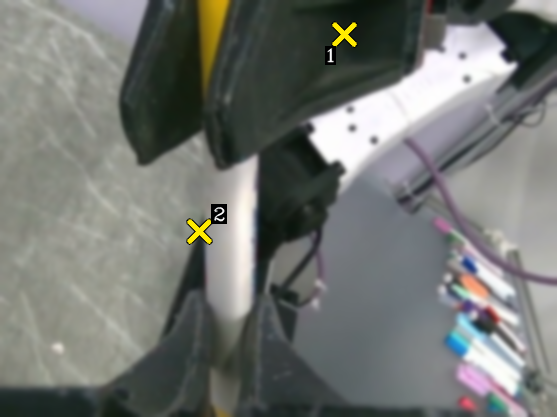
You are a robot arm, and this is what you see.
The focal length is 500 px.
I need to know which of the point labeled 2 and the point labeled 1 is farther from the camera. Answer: The point labeled 2.
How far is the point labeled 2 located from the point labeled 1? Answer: About 40.5 centimeters.
